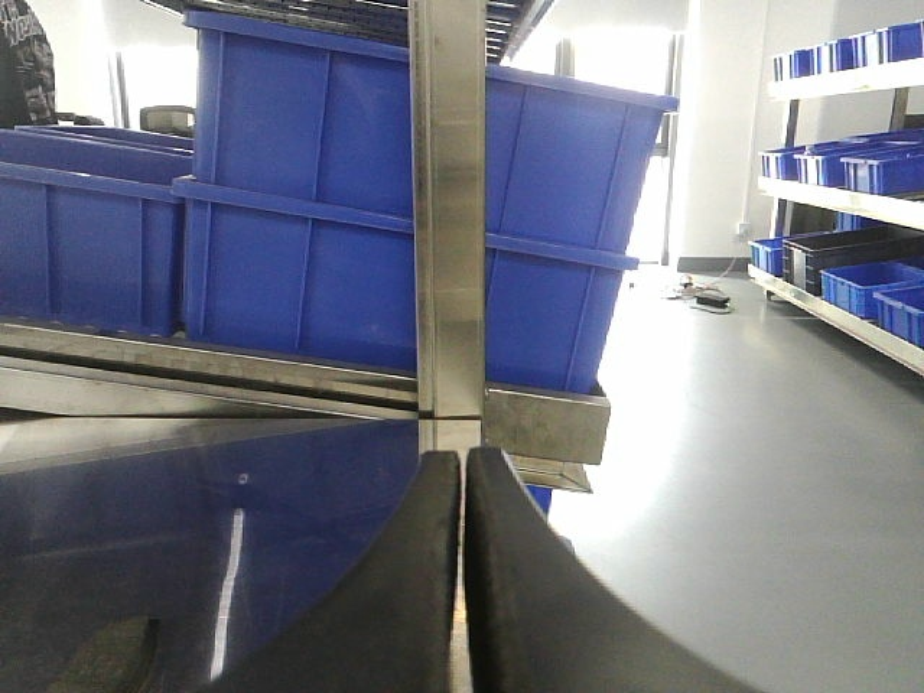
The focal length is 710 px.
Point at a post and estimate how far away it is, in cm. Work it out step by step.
Pixel: (451, 201)
Endpoints: (415, 229), (484, 229)
Span in the image = 484 - 415 = 69 px
Physical span ≈ 6.1 cm
Depth = focal length * physical span / span in the image = 710 * 6.1 / 69 = 62.8 cm
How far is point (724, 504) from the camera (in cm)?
209.2
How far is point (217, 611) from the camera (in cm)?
39.1
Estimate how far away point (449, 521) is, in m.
0.097
